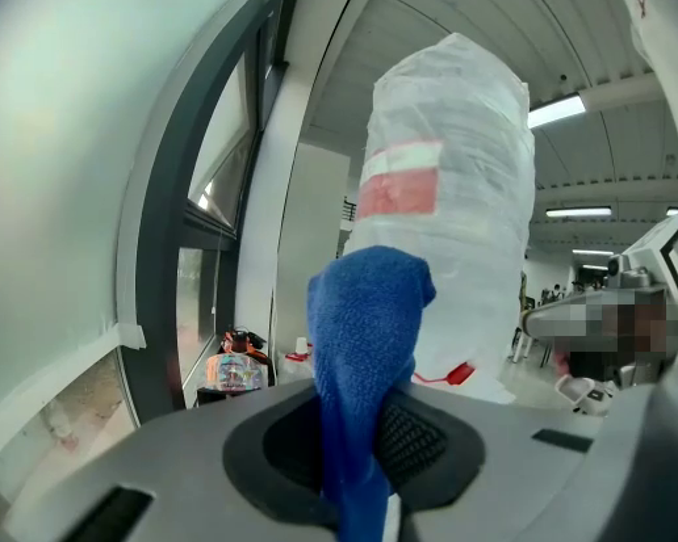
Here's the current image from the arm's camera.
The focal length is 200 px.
The distance from the camera to the blue cloth near (365, 327) is 9 centimeters.
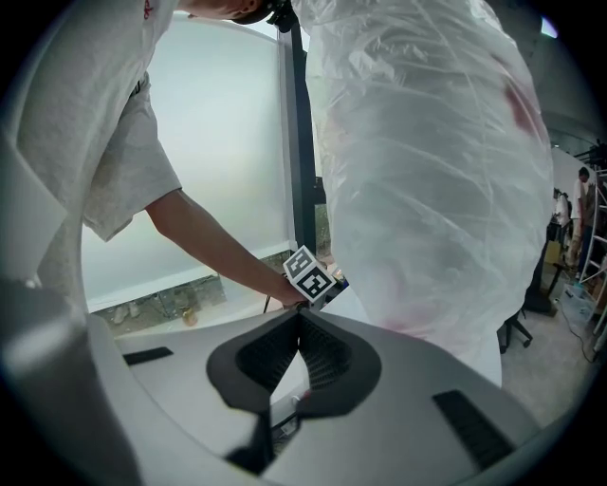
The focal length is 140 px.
The distance from the camera to the wrapped bottle near (428, 171) is 5 centimeters.
